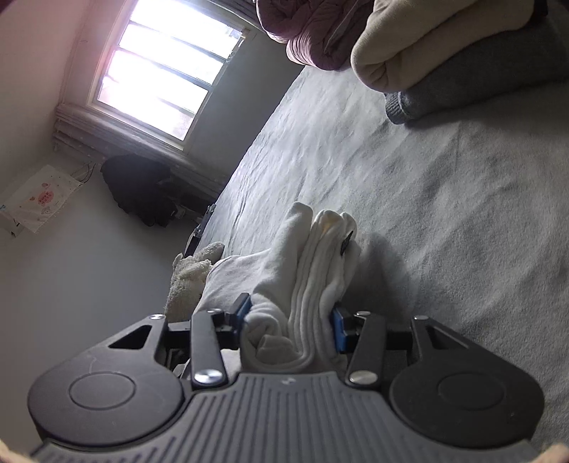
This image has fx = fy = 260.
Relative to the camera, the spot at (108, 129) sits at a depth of two hundred three centimetres.
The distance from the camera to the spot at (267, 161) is seventy-seven centimetres.
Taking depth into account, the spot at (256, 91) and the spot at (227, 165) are seventy-eight centimetres apart.
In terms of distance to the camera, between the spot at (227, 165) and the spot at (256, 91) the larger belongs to the spot at (227, 165).
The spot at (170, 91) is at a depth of two hundred thirteen centimetres.
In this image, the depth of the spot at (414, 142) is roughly twenty-one centimetres.
